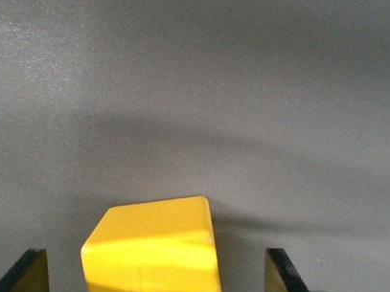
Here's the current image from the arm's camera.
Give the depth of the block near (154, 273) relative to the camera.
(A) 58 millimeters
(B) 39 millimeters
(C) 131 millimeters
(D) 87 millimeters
C
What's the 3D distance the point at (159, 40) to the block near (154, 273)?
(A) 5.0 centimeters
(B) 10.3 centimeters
B
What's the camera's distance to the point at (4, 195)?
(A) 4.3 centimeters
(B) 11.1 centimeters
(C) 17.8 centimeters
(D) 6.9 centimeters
C
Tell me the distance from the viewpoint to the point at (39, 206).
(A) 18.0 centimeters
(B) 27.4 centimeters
A
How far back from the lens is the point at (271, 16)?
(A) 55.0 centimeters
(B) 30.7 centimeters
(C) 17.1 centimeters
C
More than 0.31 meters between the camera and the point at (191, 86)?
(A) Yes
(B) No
B
